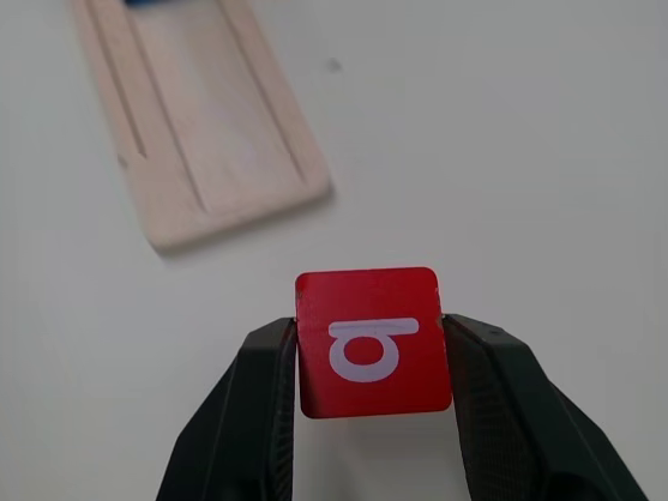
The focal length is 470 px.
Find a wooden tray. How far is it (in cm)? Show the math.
Pixel: (217, 149)
Opposite edges: (112, 127), (280, 69)
Size in pixels = √((280 - 112)² + (127 - 69)²) = 178 px
Actual size ≈ 5.9 cm
Distance from the camera = focal length · actual size / size in pixels = 470 · 5.9 / 178 = 15.6 cm
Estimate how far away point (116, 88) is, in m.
0.154
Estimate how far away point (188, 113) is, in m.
0.155
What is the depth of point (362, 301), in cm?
9.9
